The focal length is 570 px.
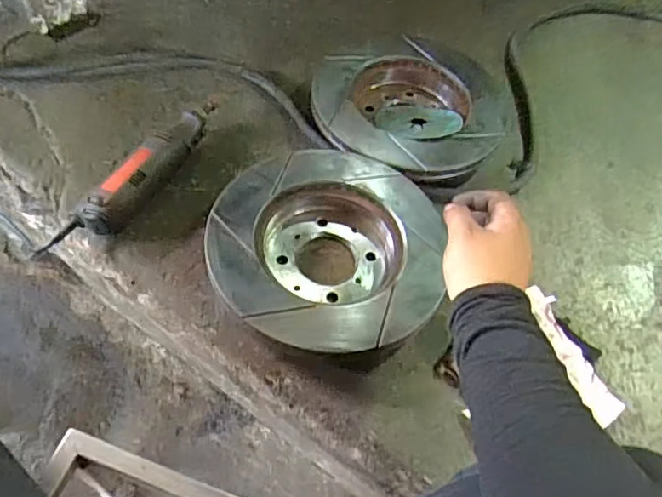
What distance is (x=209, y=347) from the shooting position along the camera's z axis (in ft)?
1.938

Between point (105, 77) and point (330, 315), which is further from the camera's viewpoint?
point (105, 77)

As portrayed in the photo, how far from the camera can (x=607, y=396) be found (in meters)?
0.571

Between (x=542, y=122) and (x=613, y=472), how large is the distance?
0.612m

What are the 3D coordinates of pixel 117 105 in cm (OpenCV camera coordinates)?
(-27.2, -18.3, 72.8)

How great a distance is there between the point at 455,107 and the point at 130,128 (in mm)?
426

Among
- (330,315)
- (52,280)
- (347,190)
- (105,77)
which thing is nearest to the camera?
(330,315)

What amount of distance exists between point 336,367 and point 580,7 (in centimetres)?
82.7

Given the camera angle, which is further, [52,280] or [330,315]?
[52,280]

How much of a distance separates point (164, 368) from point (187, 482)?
0.945ft

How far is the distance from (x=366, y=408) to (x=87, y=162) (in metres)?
0.432

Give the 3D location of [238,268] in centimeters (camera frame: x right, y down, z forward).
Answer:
(-9.2, 2.0, 56.6)

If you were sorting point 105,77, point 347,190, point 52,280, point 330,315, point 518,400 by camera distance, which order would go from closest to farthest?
point 518,400, point 330,315, point 347,190, point 105,77, point 52,280

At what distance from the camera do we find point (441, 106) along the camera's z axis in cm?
78.3

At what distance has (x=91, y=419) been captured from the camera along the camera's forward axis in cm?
72.9

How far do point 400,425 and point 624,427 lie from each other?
0.226 metres

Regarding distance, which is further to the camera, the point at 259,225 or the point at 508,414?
the point at 259,225

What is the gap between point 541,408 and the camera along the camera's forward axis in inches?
12.97

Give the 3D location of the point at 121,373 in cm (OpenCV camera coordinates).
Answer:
(-28.3, 16.8, 76.9)

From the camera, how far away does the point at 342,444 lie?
550mm

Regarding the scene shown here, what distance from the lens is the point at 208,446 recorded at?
72.8 centimetres

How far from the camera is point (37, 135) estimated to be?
695mm

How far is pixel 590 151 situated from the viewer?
791mm
